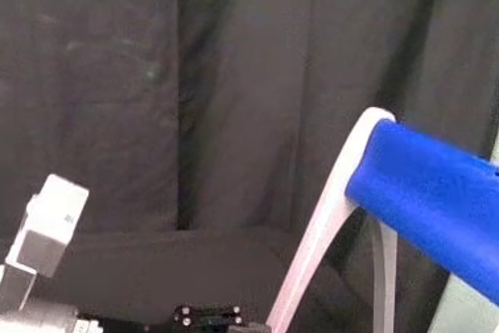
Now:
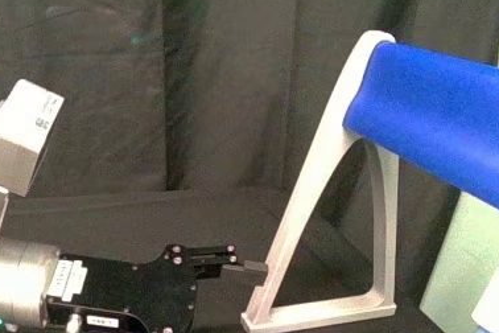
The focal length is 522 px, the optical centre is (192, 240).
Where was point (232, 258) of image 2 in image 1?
[238, 319]
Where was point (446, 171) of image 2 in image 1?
[437, 252]
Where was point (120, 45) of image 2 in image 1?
[137, 94]
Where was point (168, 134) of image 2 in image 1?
[180, 176]
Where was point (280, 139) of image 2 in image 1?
[288, 183]
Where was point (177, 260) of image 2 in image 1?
[186, 322]
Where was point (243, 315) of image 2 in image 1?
out of view
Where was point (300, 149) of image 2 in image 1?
[307, 193]
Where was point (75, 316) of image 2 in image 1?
out of view
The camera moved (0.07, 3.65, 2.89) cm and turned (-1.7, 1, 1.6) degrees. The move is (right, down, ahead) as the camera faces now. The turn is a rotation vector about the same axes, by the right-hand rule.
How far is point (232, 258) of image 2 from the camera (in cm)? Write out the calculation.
Same point in image 1: (238, 319)
Lens distortion: small
With the camera's turn undone = (238, 319) rotated by (1.7, -1, -1.6) degrees = (231, 302)
Shift in y = 302 - 258 = 44 px
Pixels from centre = 302 - 240 = 62 px
Depth = (focal length * move down - pixels from centre * move ahead) / shift = (522 * 3.65 - 62 * 2.89) / 44 = (1905.3 - 179.18) / 44 = 1726.12 / 44 = 39.2 cm
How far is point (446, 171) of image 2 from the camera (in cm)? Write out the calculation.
Same point in image 1: (437, 252)
Lens distortion: small
With the camera's turn undone = (437, 252) rotated by (1.7, -1, -1.6) degrees = (426, 230)
Shift in y = 230 - 171 = 59 px
Pixels from centre = 230 - 240 = -10 px
Depth = (focal length * move down - pixels from centre * move ahead) / shift = (522 * 3.65 - (-10) * 2.89) / 59 = (1905.3 - (-28.9)) / 59 = 1934.2 / 59 = 32.8 cm
